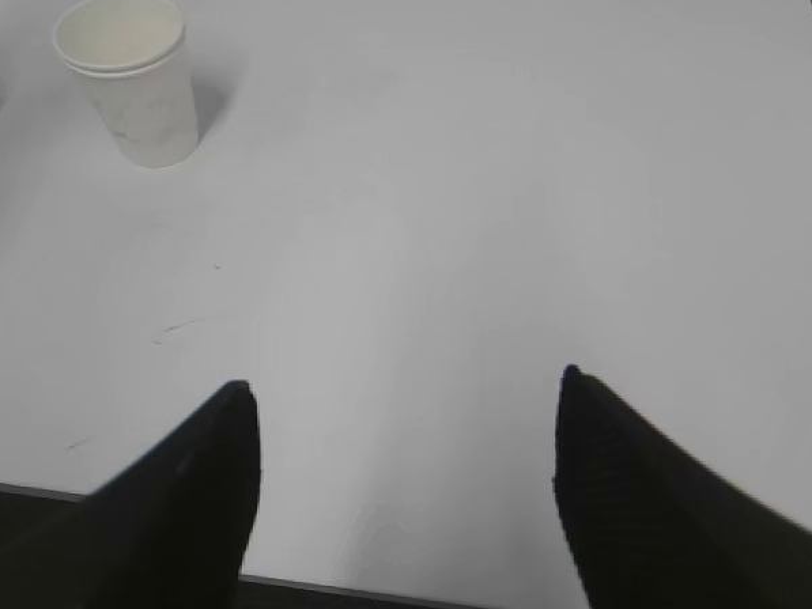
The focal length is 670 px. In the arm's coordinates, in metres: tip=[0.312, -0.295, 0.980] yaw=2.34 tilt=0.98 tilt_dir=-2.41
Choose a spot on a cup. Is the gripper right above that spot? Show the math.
Cup: pixel (120, 40)
Where the gripper would land: (376, 590)
Gap right in the picture ~ -0.160 m
Gap up in the picture ~ 0.302 m
Picture right, in the arm's axes = (cos(yaw), sin(yaw)) = (cos(2.34), sin(2.34)) = (-0.696, 0.718)
Picture up, in the arm's axes = (-sin(yaw), cos(yaw)) = (-0.718, -0.696)
Move = gap right * picture right + gap up * picture up = -0.160 * (-0.696, 0.718) + 0.302 * (-0.718, -0.696) = (-0.105, -0.325) m
New position = tip + move = (0.312, -0.295) + (-0.105, -0.325) = (0.207, -0.620) m
Distance to move = sqrt((-0.105)**2 + (-0.325)**2) = 0.342 m
Lined up (within 0.02 m)? 0.342 >= 0.02, so no
